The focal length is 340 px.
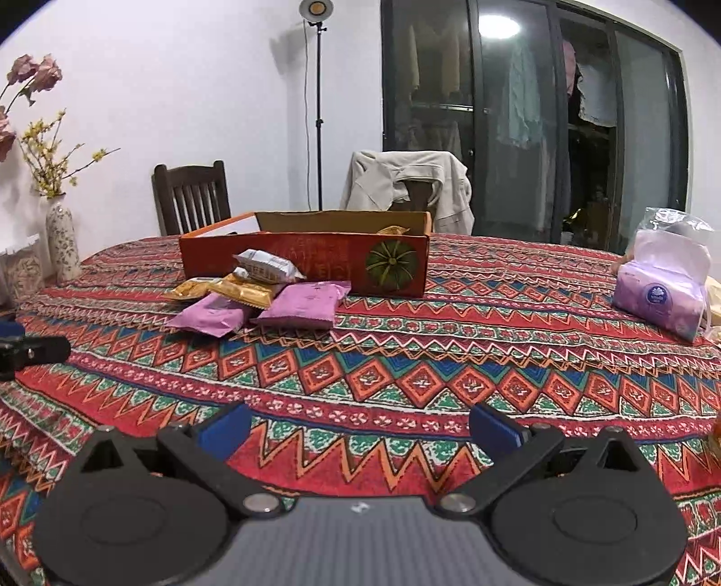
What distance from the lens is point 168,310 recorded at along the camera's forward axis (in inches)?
13.81

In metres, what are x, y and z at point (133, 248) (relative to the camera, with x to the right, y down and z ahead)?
(-0.619, -0.212, 0.741)

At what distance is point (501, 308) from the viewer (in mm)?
347

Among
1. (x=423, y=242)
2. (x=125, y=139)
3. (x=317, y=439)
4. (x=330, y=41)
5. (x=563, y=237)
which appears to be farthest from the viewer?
(x=563, y=237)

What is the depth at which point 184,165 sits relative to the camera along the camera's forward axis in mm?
1008

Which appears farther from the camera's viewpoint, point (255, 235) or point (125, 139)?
point (125, 139)

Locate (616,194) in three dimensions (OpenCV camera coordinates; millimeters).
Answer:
(1738, -893, 1660)

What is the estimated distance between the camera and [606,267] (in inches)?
21.19

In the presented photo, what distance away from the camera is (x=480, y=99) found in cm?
162.6

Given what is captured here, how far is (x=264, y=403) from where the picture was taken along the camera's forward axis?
8.23 inches

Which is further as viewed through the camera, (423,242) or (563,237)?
(563,237)

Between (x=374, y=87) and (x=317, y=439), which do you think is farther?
(x=374, y=87)

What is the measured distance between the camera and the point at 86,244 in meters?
0.66

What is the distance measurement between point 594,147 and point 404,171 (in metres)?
2.82

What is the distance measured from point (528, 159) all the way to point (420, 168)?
58.24 inches

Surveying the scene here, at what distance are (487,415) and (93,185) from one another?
102.4 cm

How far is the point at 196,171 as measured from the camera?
1042mm

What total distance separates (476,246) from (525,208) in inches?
81.89

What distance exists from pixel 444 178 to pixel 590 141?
260.6cm

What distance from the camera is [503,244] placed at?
25.02 inches

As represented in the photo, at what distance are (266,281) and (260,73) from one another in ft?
5.63

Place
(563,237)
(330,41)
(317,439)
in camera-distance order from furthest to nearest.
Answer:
(563,237), (330,41), (317,439)

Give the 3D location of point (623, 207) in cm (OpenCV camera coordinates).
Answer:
(181.3, -82.3, 168.3)
